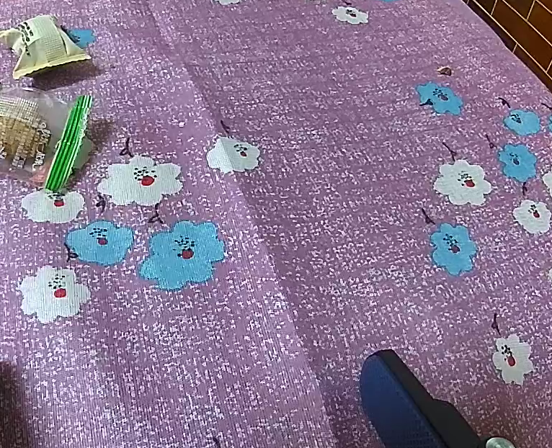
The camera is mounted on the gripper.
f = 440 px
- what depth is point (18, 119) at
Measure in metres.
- About 0.127 metres.
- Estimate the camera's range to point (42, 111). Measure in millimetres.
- About 134 millimetres.
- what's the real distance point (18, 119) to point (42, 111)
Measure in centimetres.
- About 1.0 centimetres.
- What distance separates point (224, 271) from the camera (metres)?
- About 0.127 metres.
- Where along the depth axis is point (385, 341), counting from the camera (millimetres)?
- About 123 millimetres.
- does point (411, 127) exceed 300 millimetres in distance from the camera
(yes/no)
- No.
